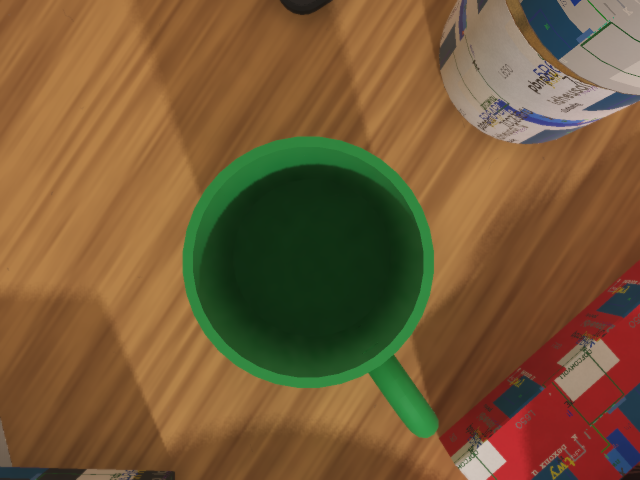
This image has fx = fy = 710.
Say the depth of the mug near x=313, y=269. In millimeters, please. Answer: 301
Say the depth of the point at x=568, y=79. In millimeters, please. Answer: 203
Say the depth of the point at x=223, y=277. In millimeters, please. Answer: 265
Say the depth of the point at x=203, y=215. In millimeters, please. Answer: 207
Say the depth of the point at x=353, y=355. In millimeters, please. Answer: 227
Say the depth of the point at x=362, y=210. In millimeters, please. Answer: 301
